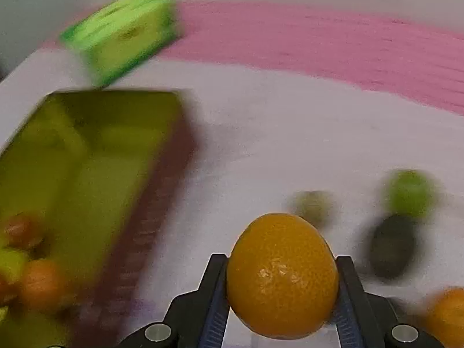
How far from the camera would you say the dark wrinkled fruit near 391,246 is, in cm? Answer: 19.7cm
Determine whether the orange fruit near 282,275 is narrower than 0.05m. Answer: yes
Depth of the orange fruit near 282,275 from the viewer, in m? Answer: 0.096m
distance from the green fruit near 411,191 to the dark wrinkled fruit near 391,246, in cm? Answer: 3.9cm
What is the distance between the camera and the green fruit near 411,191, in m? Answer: 0.213m
